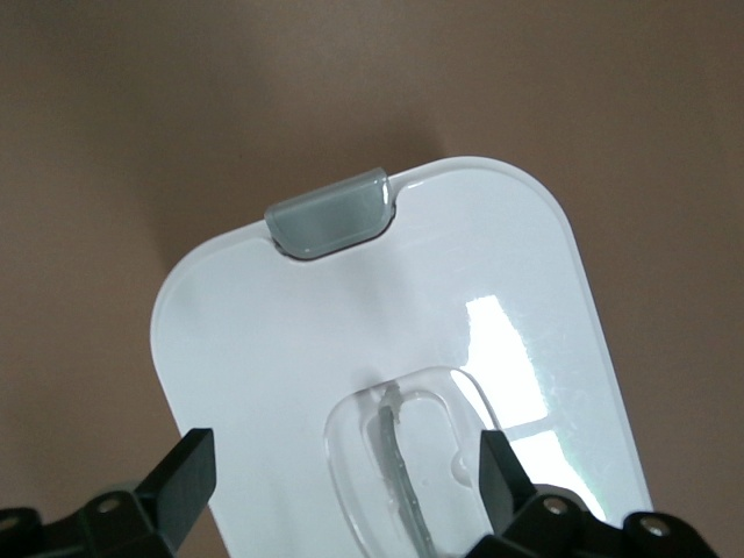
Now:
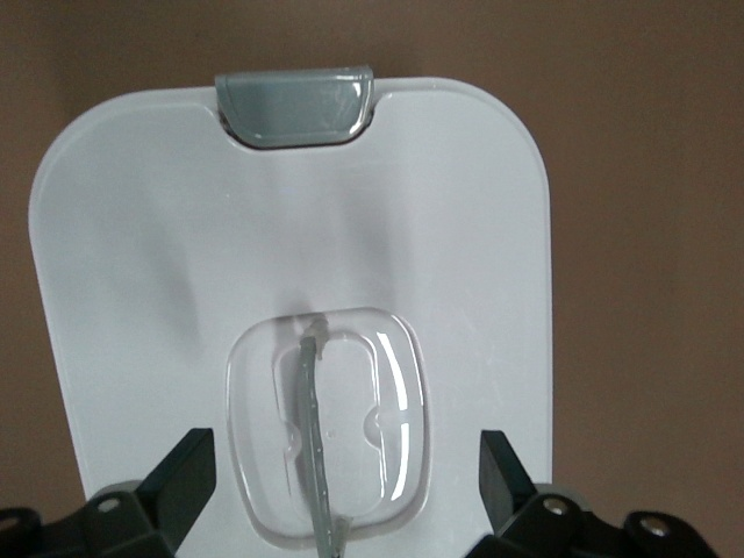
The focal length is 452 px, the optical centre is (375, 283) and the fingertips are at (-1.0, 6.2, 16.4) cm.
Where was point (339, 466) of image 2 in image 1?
[438, 510]
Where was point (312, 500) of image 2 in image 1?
[418, 546]
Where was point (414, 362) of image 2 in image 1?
[483, 405]
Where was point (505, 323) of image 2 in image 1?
[558, 354]
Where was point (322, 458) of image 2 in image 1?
[418, 508]
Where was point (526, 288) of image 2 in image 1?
[570, 319]
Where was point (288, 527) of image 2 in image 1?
out of view
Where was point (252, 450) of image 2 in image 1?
[360, 508]
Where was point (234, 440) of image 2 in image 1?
[343, 502]
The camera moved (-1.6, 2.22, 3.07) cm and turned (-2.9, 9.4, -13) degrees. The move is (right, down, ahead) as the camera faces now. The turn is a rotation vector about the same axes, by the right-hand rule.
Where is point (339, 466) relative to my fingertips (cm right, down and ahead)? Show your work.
Same point in image 1: (438, 510)
Lens distortion: small
Corrected for the turn = (438, 510) rotated by (2.9, -9.4, 13) degrees = (315, 482)
Parallax in x = 315 - 339 = -24 px
Pixels from centre = 315 - 375 = -60 px
Depth = (focal length · move right - pixels from centre · move ahead) / parallax = (452 · (-1.6) - (-60) · 3.07) / (-24) = (-723.2 - (-184.2)) / (-24) = -539 / (-24) = 22.5 cm
Right of the camera = (x - centre x) · depth / focal length = (339 - 375) · 22.5 / 452 = -1.8 cm
Down from the camera = (y - centre y) · depth / focal length = (466 - 283) · 22.5 / 452 = 9.1 cm
From the fingertips = (right, down, depth) - fingertips = (-1.8, 9.1, 22.5) - (-1.0, 6.2, 16.4) = (-0.8, 2.9, 6.1) cm
Would closing now pinch that exact spot? no
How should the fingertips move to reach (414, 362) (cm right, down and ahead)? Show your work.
Same point in image 1: (483, 405)
Lens distortion: small
Corrected for the turn = (483, 405) rotated by (2.9, -9.4, 13) degrees = (380, 391)
Parallax in x = 380 - 414 = -34 px
Pixels from centre = 380 - 375 = 5 px
Depth = (focal length · move right - pixels from centre · move ahead) / parallax = (452 · (-1.6) - 5 · 3.07) / (-34) = (-723.2 - 15.35) / (-34) = -738.55 / (-34) = 21.7 cm
Right of the camera = (x - centre x) · depth / focal length = (414 - 375) · 21.7 / 452 = 1.9 cm
Down from the camera = (y - centre y) · depth / focal length = (362 - 283) · 21.7 / 452 = 3.8 cm
From the fingertips = (right, down, depth) - fingertips = (1.9, 3.8, 21.7) - (-1.0, 6.2, 16.4) = (2.9, -2.4, 5.3) cm
Would closing now pinch that exact spot? no
